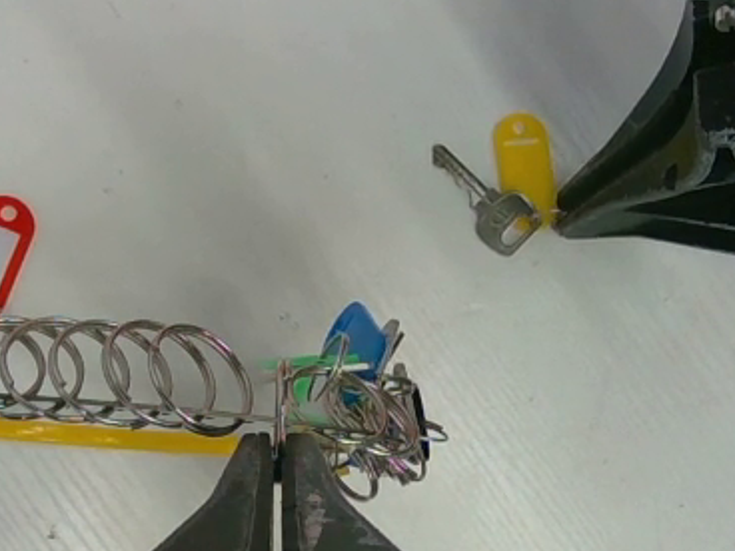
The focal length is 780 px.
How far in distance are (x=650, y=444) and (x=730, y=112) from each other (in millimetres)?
162

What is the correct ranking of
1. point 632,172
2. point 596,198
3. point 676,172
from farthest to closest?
point 596,198
point 632,172
point 676,172

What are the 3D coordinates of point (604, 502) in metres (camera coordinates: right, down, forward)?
(0.094, 0.091, 0.315)

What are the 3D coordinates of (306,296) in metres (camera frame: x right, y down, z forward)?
(-0.024, 0.008, 0.300)

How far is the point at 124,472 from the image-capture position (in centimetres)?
27.4

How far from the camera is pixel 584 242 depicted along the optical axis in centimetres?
33.0

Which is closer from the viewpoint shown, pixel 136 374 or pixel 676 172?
pixel 676 172

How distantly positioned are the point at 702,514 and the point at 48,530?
25.8 centimetres

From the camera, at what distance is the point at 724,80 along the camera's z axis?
0.209 meters

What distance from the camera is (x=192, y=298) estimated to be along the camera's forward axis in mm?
290

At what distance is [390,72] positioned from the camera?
0.322m

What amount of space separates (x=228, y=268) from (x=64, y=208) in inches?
2.55

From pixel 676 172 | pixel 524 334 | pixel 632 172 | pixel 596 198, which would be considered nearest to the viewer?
pixel 676 172

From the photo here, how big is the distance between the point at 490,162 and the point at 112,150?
149 millimetres

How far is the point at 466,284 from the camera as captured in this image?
1.035ft

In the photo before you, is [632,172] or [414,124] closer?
[632,172]

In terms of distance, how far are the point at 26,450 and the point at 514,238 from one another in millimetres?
205

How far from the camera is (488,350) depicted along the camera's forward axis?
31.3 centimetres

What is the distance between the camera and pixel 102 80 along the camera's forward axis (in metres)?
0.295

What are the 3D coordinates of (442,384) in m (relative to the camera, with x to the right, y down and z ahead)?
(0.029, 0.043, 0.307)

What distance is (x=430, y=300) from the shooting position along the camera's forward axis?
1.021 feet

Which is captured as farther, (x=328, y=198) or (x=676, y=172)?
(x=328, y=198)

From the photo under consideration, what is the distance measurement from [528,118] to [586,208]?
55 mm
